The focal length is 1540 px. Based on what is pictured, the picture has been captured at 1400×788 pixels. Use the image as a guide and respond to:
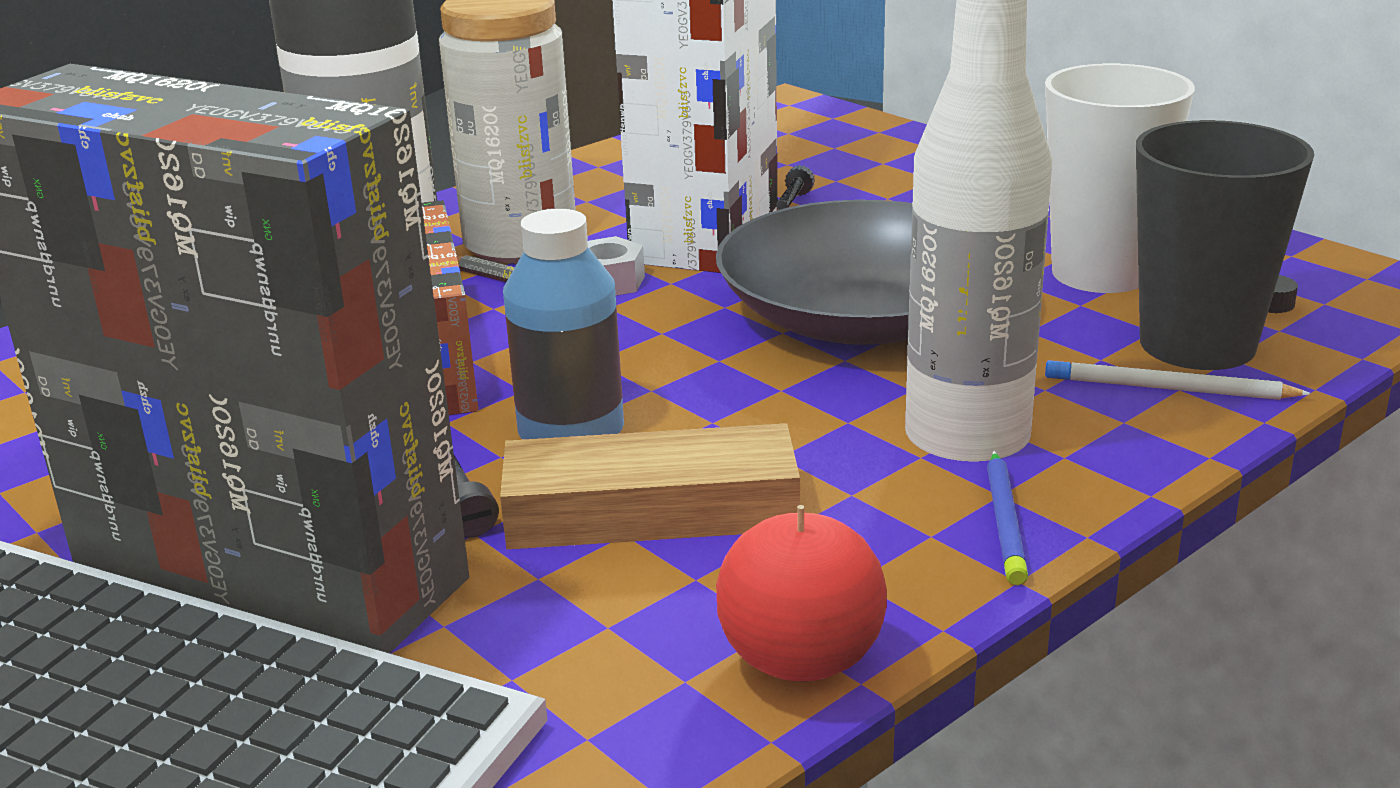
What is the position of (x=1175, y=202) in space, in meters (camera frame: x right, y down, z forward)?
(0.231, -0.093, 0.749)

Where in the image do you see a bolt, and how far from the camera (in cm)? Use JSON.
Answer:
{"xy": [796, 185], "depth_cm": 100.7}

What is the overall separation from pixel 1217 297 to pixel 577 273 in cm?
31.8

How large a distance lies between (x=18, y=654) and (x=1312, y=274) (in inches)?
27.65

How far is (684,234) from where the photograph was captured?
91.4 centimetres

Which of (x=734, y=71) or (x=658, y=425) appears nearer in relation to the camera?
(x=658, y=425)

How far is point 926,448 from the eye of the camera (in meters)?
0.73

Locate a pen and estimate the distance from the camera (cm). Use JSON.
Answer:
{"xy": [1171, 380], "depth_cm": 76.9}

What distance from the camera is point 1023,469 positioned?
2.336 ft

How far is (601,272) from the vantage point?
2.362ft

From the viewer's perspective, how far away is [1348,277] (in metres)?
0.88

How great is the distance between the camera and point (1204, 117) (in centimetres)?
111.6

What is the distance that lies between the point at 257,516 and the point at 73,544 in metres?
0.12

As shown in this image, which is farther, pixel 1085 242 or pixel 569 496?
pixel 1085 242

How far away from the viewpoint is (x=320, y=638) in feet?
1.95

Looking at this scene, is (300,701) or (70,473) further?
(70,473)

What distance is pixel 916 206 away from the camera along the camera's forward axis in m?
0.69

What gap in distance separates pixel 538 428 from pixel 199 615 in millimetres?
192

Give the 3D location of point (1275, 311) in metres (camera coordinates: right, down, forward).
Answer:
(0.315, -0.045, 0.846)
